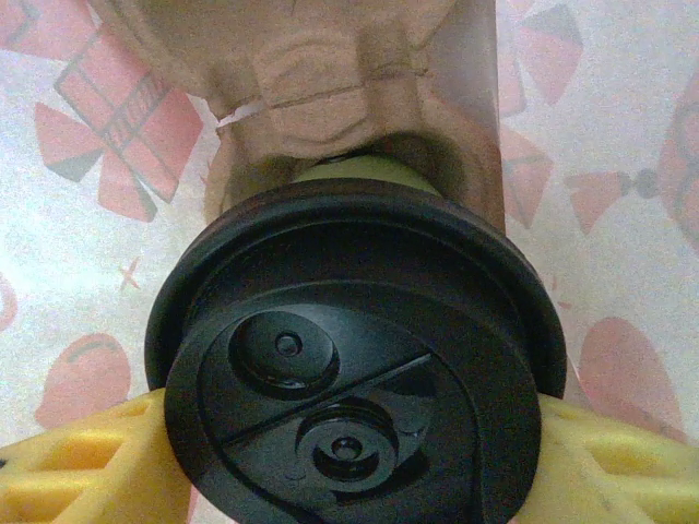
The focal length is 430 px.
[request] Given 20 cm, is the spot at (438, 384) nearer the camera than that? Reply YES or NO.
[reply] YES
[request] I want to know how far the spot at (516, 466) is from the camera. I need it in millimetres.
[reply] Maybe 76 mm.
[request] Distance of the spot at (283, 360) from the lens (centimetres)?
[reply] 7.7 cm, roughly.
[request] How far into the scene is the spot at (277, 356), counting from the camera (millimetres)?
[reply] Somewhere near 77 mm.
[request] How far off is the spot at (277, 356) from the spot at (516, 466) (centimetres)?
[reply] Straight line: 4.7 cm.
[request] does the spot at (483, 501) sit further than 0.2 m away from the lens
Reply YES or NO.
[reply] NO
